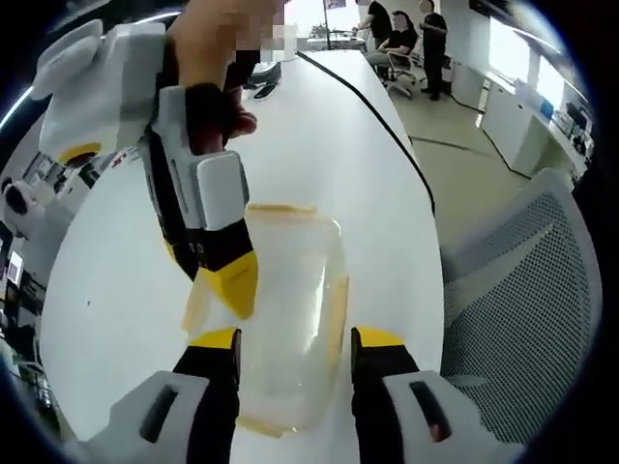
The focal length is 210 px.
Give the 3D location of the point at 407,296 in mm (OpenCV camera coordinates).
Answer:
(106, 65, 188)

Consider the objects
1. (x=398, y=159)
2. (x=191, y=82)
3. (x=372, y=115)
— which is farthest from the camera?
(x=372, y=115)

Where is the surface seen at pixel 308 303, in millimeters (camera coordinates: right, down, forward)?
(3, 70, 202)

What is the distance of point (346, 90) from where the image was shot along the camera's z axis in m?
0.491

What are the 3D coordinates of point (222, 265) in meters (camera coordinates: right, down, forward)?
(-0.044, 0.017, 0.102)

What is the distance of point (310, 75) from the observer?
2.052ft

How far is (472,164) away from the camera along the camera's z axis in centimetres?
125.8

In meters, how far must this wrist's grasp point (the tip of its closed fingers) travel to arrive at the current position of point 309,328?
0.076

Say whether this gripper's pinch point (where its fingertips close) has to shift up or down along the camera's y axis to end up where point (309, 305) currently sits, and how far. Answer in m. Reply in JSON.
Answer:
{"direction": "down", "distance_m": 0.022}

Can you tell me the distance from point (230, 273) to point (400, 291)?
0.169m

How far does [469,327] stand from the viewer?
15.0 cm

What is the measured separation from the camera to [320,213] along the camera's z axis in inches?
10.21

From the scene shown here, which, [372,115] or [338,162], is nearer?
[338,162]

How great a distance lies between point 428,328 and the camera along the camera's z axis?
165mm

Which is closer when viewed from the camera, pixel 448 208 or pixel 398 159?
pixel 398 159

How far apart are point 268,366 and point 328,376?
0.059 meters

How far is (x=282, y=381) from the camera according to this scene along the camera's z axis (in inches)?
6.31

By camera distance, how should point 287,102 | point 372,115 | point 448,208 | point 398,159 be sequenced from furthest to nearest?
1. point 448,208
2. point 287,102
3. point 372,115
4. point 398,159

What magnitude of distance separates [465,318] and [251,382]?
0.777 feet

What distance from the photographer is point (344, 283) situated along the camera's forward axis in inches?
8.14

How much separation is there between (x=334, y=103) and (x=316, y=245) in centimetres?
40.0

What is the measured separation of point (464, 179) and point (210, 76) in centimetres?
174.3

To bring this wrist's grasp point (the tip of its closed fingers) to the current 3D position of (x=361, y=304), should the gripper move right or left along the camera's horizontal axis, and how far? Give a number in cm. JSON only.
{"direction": "right", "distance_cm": 5.8}

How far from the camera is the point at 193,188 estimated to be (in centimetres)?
7.9

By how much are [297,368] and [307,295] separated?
0.078 m

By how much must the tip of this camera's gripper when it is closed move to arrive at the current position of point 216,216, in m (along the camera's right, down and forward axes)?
(-0.039, -0.059, -0.036)

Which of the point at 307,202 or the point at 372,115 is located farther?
the point at 372,115
